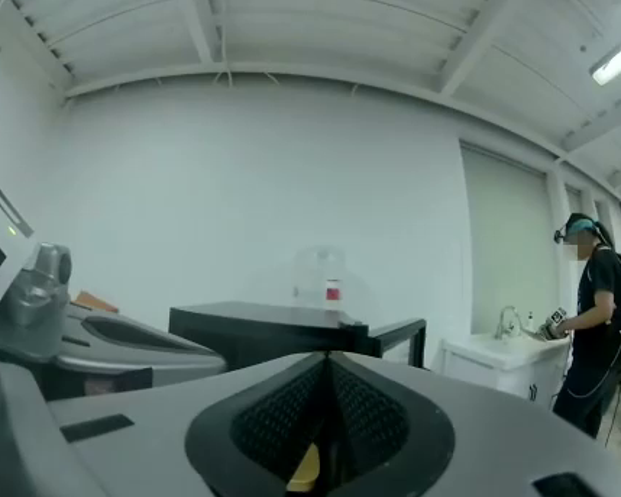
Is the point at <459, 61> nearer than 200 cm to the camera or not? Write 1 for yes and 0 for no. 1
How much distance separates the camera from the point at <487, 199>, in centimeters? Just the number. 151.1
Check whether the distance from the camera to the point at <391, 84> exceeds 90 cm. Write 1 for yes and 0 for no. 1
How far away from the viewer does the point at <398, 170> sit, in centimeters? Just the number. 139.1
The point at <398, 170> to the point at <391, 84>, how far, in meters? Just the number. 0.699
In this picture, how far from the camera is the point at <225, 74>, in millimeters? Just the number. 1475
